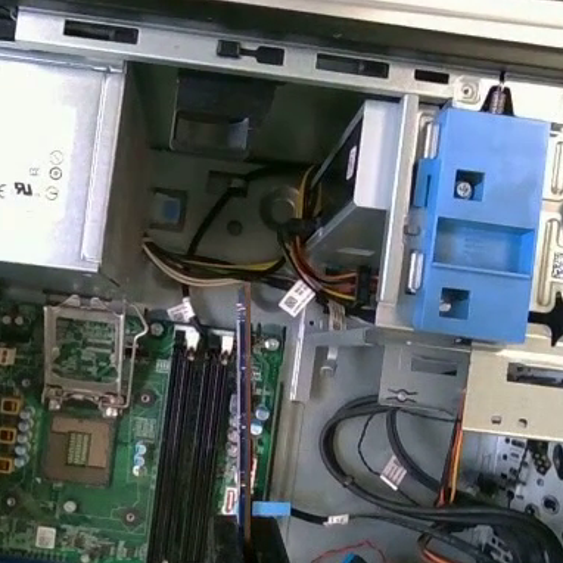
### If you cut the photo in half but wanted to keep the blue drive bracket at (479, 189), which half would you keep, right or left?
right

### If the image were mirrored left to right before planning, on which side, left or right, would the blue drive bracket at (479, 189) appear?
left

